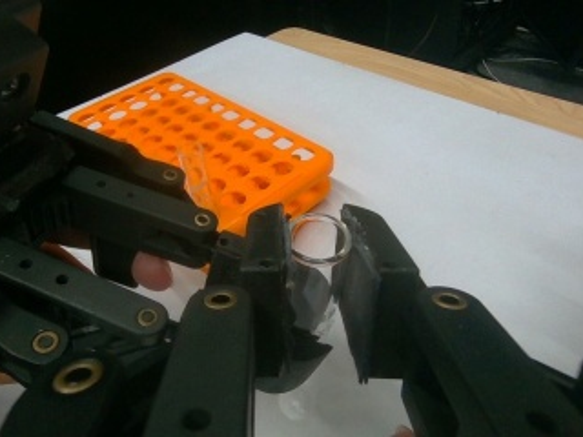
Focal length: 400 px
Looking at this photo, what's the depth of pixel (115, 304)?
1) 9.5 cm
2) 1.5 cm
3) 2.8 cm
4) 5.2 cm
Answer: 1
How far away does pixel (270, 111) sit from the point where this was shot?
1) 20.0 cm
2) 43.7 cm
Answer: 2
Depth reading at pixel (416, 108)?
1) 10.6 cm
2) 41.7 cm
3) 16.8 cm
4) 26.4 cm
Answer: 2
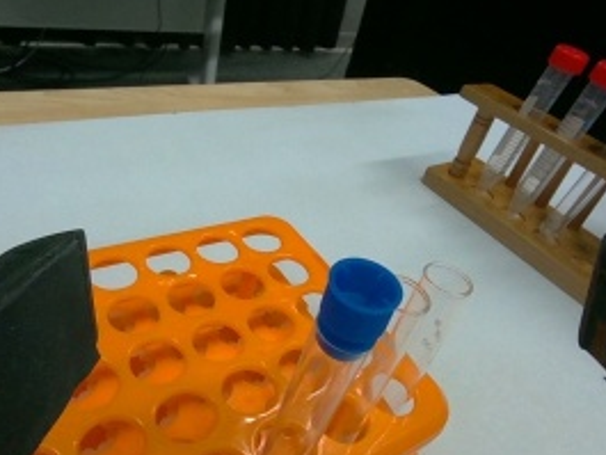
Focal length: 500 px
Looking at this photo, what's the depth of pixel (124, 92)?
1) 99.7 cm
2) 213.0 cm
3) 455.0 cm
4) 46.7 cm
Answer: 4
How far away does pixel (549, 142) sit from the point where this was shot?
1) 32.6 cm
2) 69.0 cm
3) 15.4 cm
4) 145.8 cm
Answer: 1
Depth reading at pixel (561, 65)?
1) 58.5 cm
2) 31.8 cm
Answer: 2
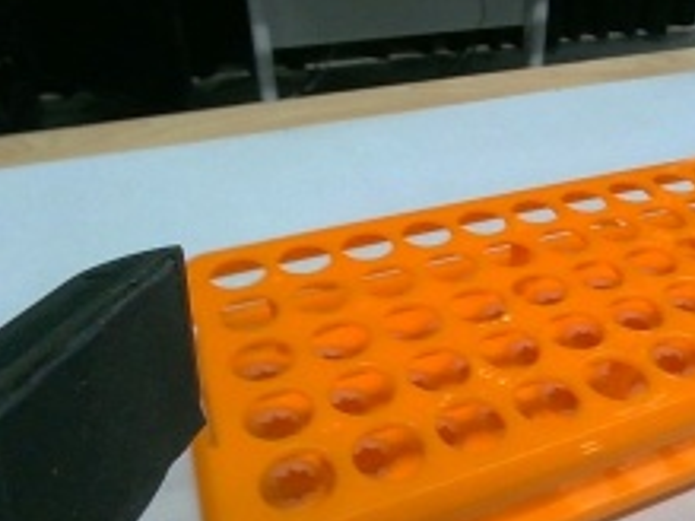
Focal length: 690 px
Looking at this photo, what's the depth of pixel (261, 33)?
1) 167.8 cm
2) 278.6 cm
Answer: 1
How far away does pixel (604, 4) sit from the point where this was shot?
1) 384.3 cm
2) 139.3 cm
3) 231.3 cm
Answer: 3
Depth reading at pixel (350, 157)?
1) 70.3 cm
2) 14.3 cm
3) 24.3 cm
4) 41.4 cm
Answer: 4
